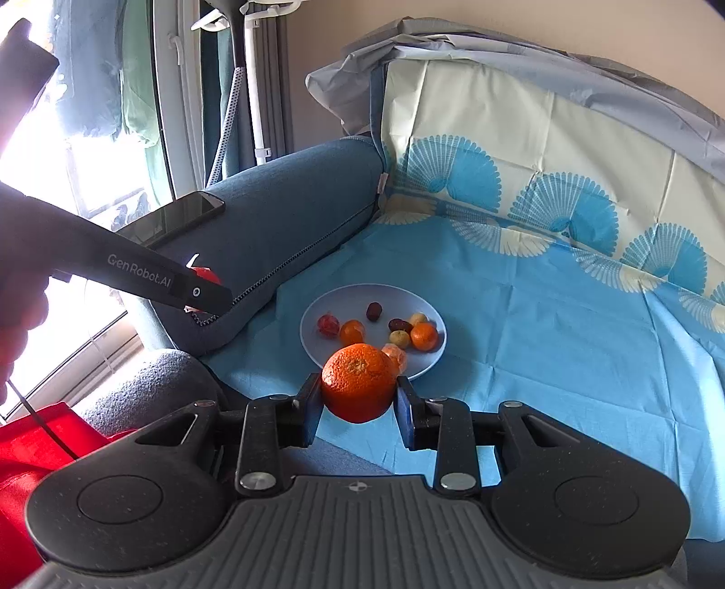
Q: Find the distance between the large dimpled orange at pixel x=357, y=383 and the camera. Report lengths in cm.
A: 11.9
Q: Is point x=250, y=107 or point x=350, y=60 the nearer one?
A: point x=350, y=60
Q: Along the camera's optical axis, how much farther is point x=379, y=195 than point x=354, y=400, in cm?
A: 68.7
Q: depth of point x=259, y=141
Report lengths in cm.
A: 89.0
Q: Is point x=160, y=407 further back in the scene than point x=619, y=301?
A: No.
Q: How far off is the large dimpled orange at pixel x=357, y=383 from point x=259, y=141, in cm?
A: 96.9
